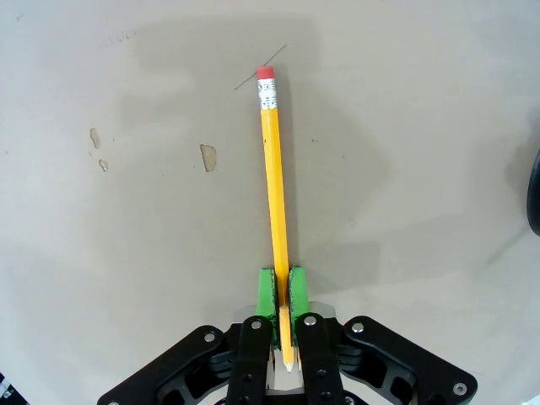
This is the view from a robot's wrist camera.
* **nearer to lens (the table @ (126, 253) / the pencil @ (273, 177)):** the pencil
